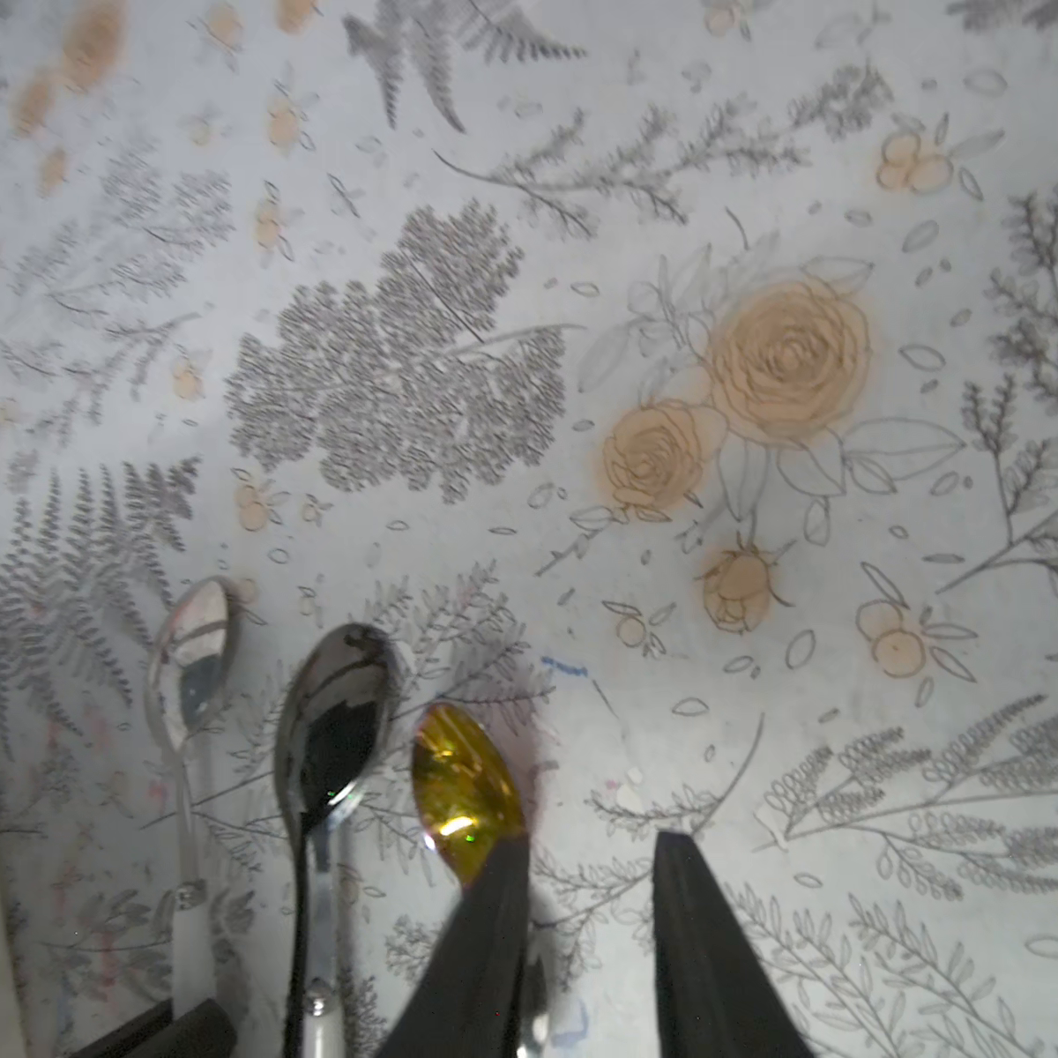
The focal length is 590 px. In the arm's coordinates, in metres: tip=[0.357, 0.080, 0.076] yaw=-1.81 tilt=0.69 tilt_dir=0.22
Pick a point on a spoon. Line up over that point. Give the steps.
Spoon: pixel (196, 637)
Where the gripper would land: (673, 777)
Error right in the picture ≈ -0.165 m
Error up in the picture ≈ 0.030 m
Picture right, in the arm's axes = (cos(yaw), sin(yaw)) = (cos(-1.81), sin(-1.81)) = (-0.237, -0.972)
Picture up, in the arm's axes = (-sin(yaw), cos(yaw)) = (0.972, -0.237)
Move = error right × picture right + error up × picture up = -0.165 × (-0.237, -0.972) + 0.030 × (0.972, -0.237) = (0.068, 0.153) m
Goal = tip + move = (0.357, 0.080) + (0.068, 0.153) = (0.425, 0.233) m
Length of the move = √(0.068² + 0.153²) = 0.167 m
Already lined up (within 0.02 m)? 0.167 ≥ 0.02, so no
